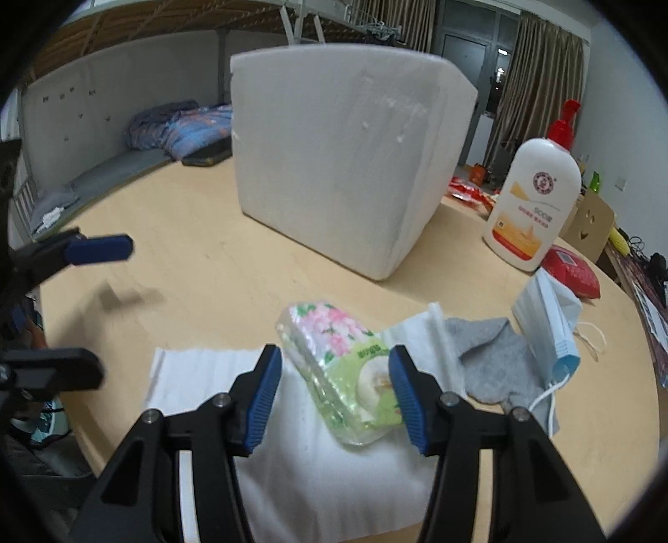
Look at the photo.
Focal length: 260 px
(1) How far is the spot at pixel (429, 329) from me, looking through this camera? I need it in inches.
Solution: 4.8 in
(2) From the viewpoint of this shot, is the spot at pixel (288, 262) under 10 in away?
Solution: yes
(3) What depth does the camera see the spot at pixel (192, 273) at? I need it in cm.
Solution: 18.4 cm
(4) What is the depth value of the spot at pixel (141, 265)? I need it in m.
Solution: 0.182 m
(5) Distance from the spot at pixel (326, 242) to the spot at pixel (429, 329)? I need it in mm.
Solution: 110 mm
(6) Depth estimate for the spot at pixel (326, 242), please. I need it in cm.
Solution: 20.0 cm
